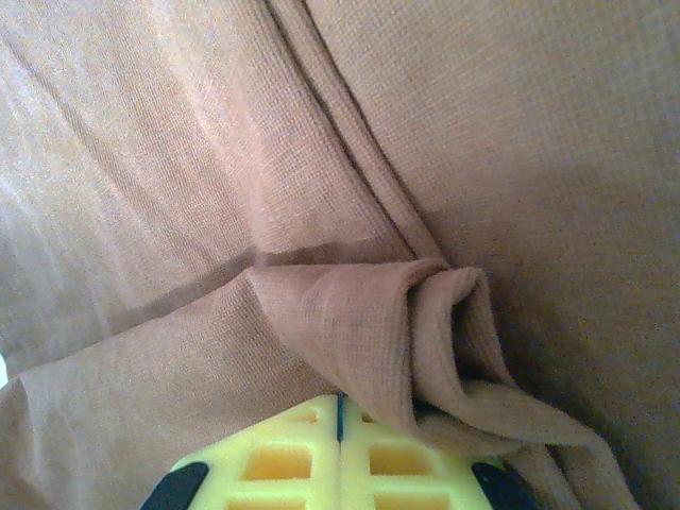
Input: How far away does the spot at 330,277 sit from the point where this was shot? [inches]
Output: ~3.1 in
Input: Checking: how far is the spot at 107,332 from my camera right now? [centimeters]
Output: ~15.4 cm
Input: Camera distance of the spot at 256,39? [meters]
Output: ~0.087 m
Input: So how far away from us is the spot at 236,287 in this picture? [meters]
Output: ~0.099 m
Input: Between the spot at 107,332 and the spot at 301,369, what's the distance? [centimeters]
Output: ~9.6 cm
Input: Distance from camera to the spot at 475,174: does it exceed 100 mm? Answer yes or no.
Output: No
